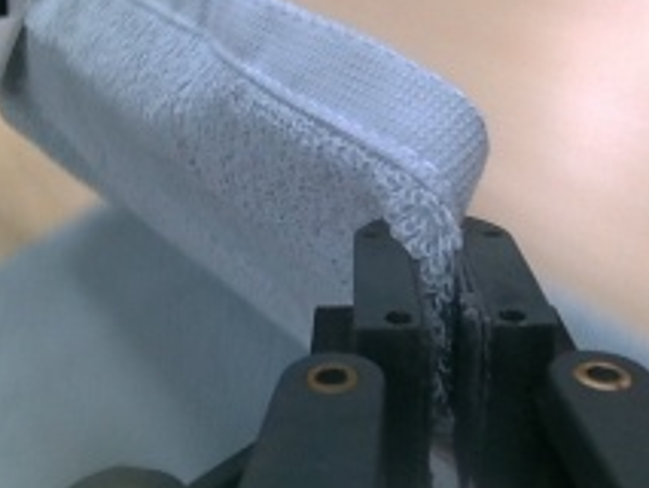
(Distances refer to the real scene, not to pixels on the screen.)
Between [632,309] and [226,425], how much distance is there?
181mm

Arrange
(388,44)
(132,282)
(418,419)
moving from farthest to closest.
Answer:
(388,44) → (132,282) → (418,419)

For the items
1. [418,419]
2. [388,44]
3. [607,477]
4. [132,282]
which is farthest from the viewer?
[388,44]

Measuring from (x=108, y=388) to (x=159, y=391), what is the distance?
0.087 feet

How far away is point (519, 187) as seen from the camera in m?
0.352

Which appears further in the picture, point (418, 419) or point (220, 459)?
point (220, 459)

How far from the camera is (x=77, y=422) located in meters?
0.302

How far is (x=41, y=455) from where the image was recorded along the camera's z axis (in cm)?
29.2

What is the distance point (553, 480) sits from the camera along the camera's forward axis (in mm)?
72

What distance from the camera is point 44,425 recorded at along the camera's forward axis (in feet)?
0.998

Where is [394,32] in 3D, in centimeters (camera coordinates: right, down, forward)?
(5.6, -16.6, 51.3)

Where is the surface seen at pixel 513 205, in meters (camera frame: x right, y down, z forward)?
(0.100, -0.020, 0.343)

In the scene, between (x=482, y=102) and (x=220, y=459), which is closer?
(x=220, y=459)

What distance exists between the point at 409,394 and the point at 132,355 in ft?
0.889

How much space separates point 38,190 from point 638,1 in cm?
45.0

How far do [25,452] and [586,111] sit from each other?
0.345 meters

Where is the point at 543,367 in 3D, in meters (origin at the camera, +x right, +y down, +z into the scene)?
(0.025, 0.014, 0.075)

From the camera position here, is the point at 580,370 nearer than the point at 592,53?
Yes

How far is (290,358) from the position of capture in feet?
0.993

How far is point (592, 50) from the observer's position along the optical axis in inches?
17.15

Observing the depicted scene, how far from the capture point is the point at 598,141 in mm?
365

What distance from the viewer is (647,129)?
14.29 inches

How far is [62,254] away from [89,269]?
1.08 inches
